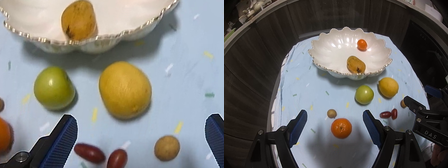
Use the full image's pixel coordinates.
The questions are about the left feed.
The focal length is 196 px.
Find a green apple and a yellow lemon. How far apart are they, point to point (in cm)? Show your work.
Green apple: at (54, 88), depth ≈ 18.9 cm
Yellow lemon: at (124, 90), depth ≈ 18.3 cm
Offset in the image plane ≈ 7.5 cm
Depth offset = 18.9 − 18.3 = 0.6 cm
Distance = √(offset in the image plane² + depth offset²) = √(7.5² + 0.6²) = 7.5 cm
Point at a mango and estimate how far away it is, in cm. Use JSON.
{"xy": [78, 19], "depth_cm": 23.7}
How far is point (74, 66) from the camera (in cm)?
24.9
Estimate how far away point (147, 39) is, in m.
0.276
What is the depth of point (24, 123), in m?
0.201
